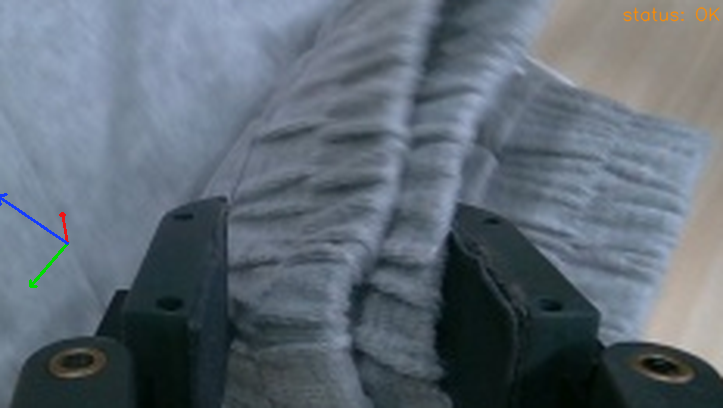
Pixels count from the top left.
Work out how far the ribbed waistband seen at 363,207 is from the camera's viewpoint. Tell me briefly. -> Close to 3.8 in.
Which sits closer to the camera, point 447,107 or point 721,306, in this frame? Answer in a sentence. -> Point 447,107 is nearer.
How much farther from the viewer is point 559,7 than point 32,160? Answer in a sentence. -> That's about 5.0 in.
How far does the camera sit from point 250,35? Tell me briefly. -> Around 7.4 in.
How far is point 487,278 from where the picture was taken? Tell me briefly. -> Close to 3.3 in.
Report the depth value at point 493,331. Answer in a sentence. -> I'd estimate 3.2 in.
